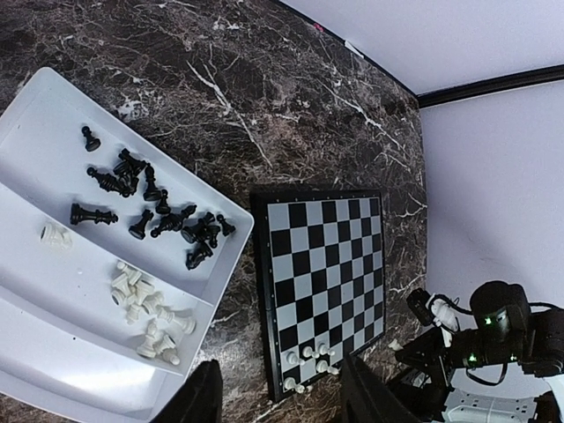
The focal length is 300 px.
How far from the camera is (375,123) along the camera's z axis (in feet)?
1.858

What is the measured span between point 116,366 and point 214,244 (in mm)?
168

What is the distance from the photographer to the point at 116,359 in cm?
24.8

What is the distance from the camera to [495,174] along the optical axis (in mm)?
635

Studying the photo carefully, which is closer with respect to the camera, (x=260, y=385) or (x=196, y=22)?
(x=196, y=22)

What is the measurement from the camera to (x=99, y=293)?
0.246 meters

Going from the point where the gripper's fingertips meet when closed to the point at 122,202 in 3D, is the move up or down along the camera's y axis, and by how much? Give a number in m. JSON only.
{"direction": "up", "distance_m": 0.064}

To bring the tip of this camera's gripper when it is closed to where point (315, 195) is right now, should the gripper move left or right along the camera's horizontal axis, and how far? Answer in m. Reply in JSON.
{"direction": "right", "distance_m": 0.055}

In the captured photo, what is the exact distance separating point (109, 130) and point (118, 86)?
0.169 ft

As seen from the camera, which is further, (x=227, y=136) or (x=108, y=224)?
(x=227, y=136)

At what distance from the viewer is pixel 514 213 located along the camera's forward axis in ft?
1.940

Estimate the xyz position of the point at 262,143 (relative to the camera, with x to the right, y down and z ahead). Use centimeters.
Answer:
(-1.6, -8.9, 38.1)

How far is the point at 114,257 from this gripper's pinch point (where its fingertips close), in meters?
0.226

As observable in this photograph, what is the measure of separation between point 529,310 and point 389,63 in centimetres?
59.1

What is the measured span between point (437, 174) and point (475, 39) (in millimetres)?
396

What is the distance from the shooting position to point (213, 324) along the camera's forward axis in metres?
0.325

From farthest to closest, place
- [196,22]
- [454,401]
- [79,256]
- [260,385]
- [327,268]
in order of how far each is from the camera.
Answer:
[454,401]
[327,268]
[260,385]
[196,22]
[79,256]

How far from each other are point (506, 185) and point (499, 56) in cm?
31.9

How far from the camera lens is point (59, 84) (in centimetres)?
20.6

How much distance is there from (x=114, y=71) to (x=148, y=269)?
0.679 feet

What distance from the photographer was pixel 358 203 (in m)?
0.479

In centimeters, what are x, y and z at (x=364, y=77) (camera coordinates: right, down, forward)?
(18.2, -27.5, 55.4)

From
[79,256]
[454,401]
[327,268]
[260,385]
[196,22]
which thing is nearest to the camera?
[79,256]

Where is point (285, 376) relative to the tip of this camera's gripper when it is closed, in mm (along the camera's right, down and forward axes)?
(13, 166, 274)

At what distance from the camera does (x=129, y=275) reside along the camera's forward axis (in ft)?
0.850

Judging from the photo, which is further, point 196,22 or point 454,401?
point 454,401

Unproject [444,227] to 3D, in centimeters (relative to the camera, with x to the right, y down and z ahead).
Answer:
(46.9, 4.1, 74.4)
